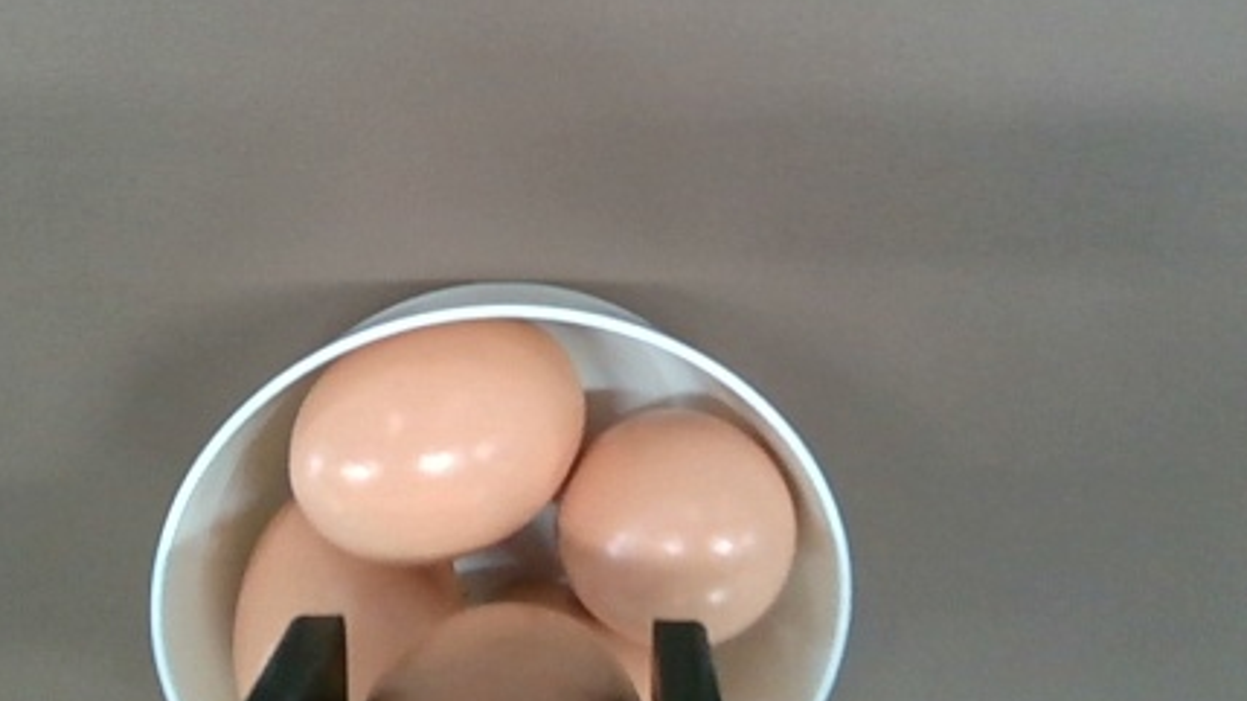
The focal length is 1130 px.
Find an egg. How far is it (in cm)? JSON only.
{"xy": [437, 434], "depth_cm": 17.7}
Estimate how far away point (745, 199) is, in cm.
21.8
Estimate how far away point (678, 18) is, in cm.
20.7
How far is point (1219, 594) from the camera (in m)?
0.256
